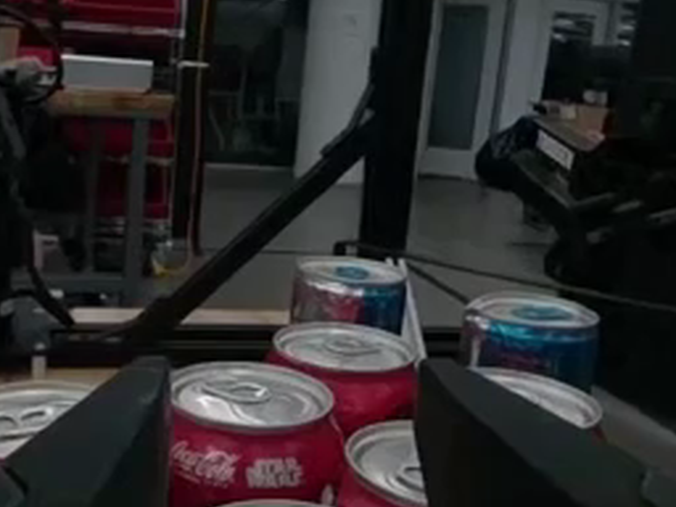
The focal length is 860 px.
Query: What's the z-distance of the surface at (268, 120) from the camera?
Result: 536.8 centimetres
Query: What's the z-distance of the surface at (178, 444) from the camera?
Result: 24.9 centimetres
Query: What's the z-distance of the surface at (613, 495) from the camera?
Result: 7.4 centimetres
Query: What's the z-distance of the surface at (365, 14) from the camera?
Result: 550.3 centimetres
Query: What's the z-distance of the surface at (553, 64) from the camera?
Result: 557.7 centimetres
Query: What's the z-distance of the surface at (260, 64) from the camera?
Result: 532.0 centimetres
